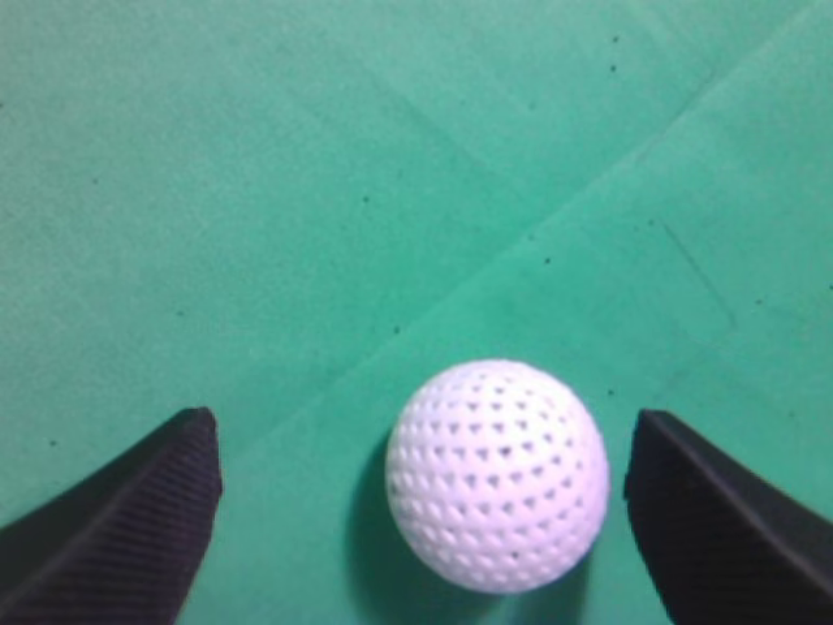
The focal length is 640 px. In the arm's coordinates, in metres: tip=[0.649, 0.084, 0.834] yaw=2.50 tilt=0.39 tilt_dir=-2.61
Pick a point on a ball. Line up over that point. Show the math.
Ball: at (497, 477)
Spot straight below the gripper: (428, 458)
Gap right in the image: about 0.007 m
Gap up in the image: about 0.004 m
Image right, in the arm's axes = (cos(yaw), sin(yaw)) = (cos(2.50), sin(2.50)) = (-0.801, 0.598)
Image up, in the arm's axes = (-sin(yaw), cos(yaw)) = (-0.598, -0.801)
Move = gap right * image right + gap up * image up = 0.007 * (-0.801, 0.598) + 0.004 * (-0.598, -0.801) = (-0.008, 0.001) m
Goal = tip + move = (0.649, 0.084) + (-0.008, 0.001) = (0.641, 0.085) m
Length of the move = sqrt((-0.008)^2 + 0.001^2) = 0.008 m
Lined up already (within 0.02 m)? 0.008 < 0.02, so yes
